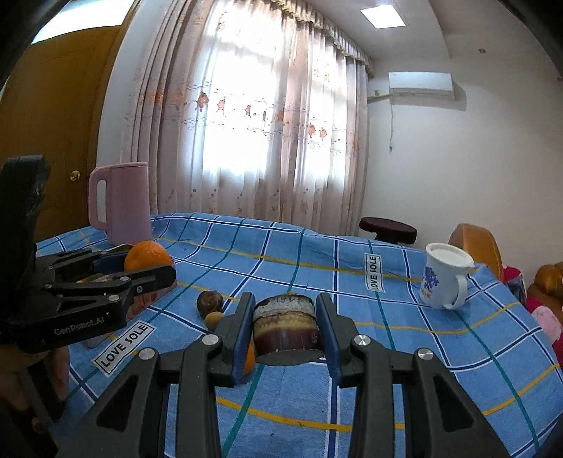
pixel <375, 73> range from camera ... 193.9 centimetres
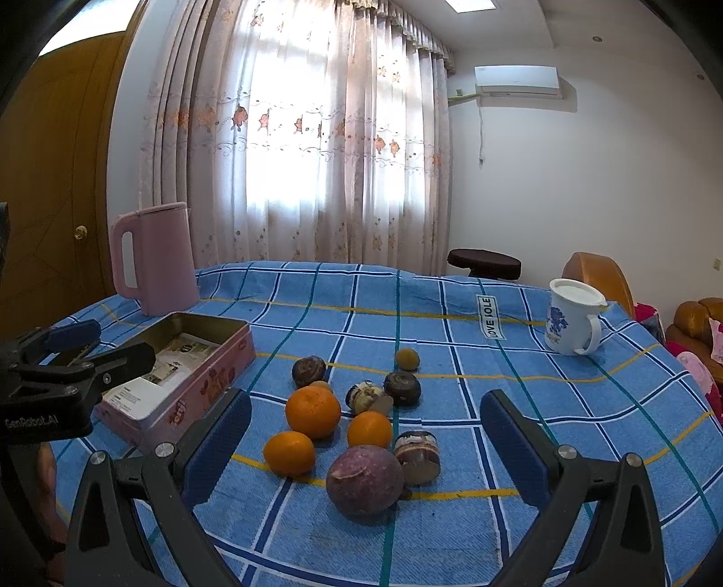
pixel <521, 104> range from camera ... 165.0 centimetres
